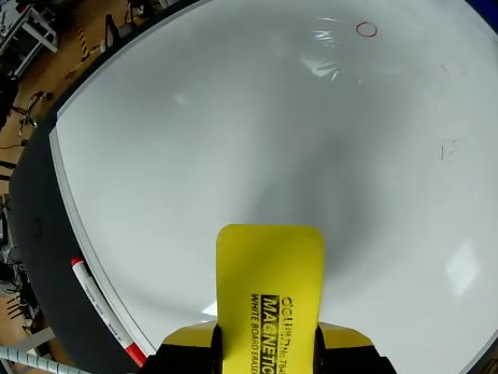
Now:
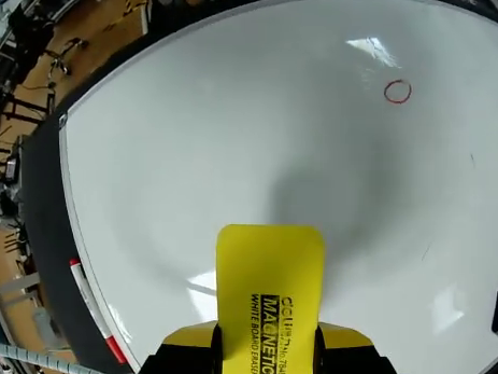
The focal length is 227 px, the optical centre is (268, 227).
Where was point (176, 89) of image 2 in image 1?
[174, 57]
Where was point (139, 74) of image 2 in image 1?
[131, 58]
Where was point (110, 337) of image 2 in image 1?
[131, 346]
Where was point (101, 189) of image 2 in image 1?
[103, 163]
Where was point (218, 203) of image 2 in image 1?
[240, 132]
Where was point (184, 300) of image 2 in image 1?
hidden
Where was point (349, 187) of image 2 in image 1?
[357, 97]
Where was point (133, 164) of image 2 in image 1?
[139, 126]
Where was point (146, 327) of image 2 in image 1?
[175, 311]
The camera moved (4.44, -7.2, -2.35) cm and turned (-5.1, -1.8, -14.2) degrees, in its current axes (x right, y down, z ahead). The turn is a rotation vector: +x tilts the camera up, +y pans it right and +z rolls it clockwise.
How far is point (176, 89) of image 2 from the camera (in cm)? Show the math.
In image 1: (174, 57)
Lens distortion: too large to triangulate
Estimated depth ≈ 17.7 cm
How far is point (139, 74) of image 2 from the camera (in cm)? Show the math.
In image 1: (131, 58)
Lens distortion: too large to triangulate
Estimated depth ≈ 17.7 cm
